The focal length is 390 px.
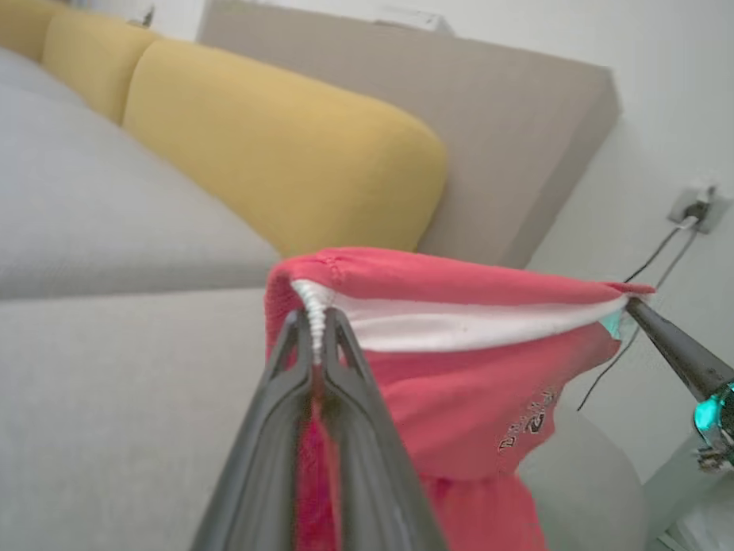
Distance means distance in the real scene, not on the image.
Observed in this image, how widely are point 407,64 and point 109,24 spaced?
1307 millimetres

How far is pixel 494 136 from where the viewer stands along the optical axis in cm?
90.4

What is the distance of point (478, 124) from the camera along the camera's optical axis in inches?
36.33

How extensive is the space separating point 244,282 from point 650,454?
0.97 meters

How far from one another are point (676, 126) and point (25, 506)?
123.5cm

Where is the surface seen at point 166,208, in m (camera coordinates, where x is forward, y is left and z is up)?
(0.660, 0.359, 0.121)

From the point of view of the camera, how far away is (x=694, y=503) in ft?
2.35

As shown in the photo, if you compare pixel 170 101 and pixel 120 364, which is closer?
pixel 120 364

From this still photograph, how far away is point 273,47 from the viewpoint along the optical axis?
51.85 inches

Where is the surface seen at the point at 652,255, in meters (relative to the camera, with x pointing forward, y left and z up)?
(0.957, -0.647, 0.045)

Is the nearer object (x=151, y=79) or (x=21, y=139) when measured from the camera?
(x=21, y=139)

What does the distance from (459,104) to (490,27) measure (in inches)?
15.99

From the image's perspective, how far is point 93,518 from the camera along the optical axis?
6.83 inches

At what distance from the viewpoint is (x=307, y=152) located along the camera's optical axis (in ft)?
2.66

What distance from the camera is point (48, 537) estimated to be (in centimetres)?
15.6

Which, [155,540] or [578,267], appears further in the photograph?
[578,267]

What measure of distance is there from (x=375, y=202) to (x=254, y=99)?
42.7 centimetres

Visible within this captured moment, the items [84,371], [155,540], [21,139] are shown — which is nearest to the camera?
[155,540]

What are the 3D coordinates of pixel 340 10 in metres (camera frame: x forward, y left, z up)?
(1.472, 0.099, 0.991)

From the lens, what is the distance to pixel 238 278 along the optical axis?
647mm

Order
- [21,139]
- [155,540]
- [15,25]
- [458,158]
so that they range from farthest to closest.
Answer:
[15,25] > [458,158] > [21,139] > [155,540]

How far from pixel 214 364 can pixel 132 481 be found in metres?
0.13

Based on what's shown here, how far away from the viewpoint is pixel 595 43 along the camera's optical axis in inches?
40.40
